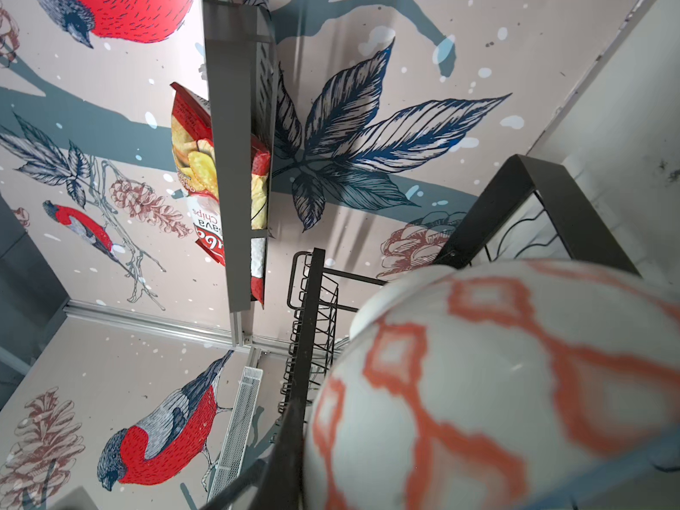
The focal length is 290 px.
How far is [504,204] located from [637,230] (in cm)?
12.3

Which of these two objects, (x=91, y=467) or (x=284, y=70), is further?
(x=91, y=467)

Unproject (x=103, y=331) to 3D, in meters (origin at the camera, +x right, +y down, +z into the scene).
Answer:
(-0.717, 0.217, 0.820)

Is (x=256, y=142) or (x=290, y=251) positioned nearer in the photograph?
(x=256, y=142)

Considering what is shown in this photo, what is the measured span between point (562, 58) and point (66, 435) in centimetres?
117.3

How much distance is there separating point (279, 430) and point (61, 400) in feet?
3.275

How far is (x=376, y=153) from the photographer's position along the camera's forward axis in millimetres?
461

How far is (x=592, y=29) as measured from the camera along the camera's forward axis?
13.20 inches

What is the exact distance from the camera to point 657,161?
25.6 cm

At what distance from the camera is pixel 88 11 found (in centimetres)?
34.1

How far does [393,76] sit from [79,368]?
1019 millimetres

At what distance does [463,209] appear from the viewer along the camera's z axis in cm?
51.6

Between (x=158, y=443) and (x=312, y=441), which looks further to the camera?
(x=158, y=443)

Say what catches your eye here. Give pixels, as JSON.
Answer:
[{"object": "orange lattice", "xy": [530, 389]}]

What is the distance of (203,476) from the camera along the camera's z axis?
0.700 metres

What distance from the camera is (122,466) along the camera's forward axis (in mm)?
668

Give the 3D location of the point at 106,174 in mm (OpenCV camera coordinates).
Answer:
(-452, -146, 519)

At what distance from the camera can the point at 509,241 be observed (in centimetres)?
37.1
